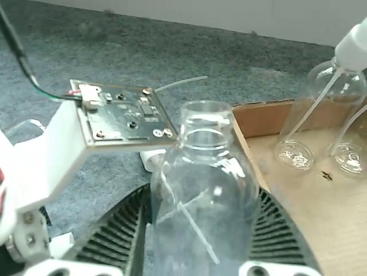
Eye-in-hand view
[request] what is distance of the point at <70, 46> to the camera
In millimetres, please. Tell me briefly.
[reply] Around 368 mm.
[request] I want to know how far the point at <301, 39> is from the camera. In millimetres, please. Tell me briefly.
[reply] The depth is 405 mm.
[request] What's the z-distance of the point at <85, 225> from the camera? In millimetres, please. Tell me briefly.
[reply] It's roughly 197 mm from the lens.
